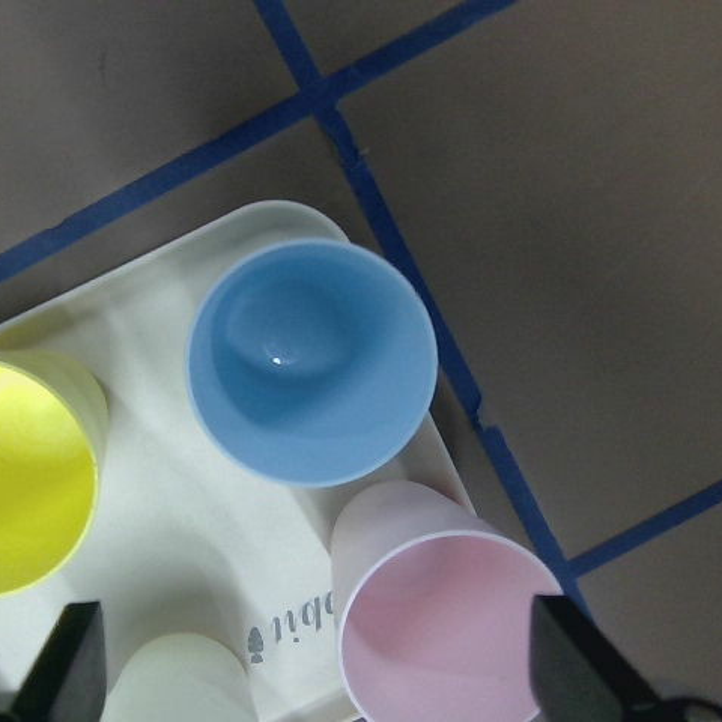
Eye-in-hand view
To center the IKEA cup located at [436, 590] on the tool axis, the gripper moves 6 cm to the right and 5 cm down.
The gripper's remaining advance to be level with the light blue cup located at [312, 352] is 12 cm.
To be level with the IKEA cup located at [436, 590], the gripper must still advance 13 cm.
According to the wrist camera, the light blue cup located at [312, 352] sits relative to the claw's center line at 5 cm up.
